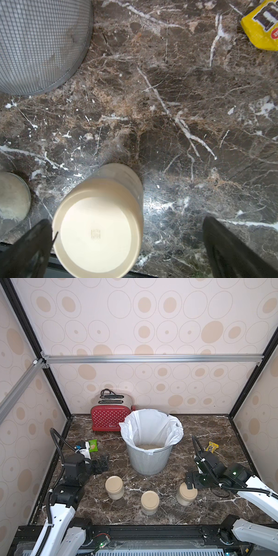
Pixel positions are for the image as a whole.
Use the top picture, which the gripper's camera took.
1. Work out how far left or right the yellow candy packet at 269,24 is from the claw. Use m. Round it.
0.18 m to the right.
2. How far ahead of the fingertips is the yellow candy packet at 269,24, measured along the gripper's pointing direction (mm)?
Approx. 183 mm.
